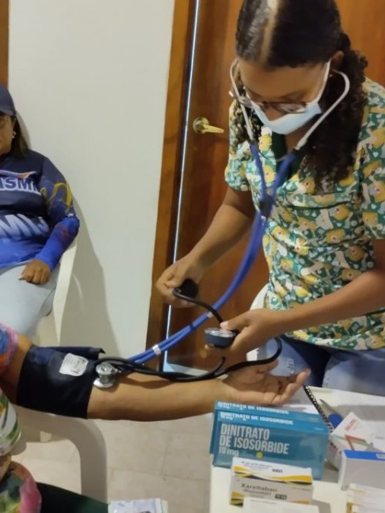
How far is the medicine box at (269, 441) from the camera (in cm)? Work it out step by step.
Edge pixels: (211, 434), (327, 449)
Real size ≈ 17.9 cm
Size in pixels = √((327 − 211)² + (449 − 434)²) = 117 px
Focal length ≈ 660 px
Distance from the camera = focal length × real size ÷ size in pixels = 660 × 17.9 ÷ 117 = 101.0 cm
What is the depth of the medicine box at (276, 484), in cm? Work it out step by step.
Edge pixels: (230, 481), (313, 481)
Real size ≈ 11.8 cm
Size in pixels = 313 − 230 = 83 px
Distance from the camera = focal length × real size ÷ size in pixels = 660 × 11.8 ÷ 83 = 93.8 cm
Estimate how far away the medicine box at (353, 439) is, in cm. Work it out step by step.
Edge pixels: (327, 459), (372, 432)
Real size ≈ 8.5 cm
Size in pixels = √((372 − 327)² + (459 − 432)²) = 52 px
Distance from the camera = focal length × real size ÷ size in pixels = 660 × 8.5 ÷ 52 = 107.9 cm
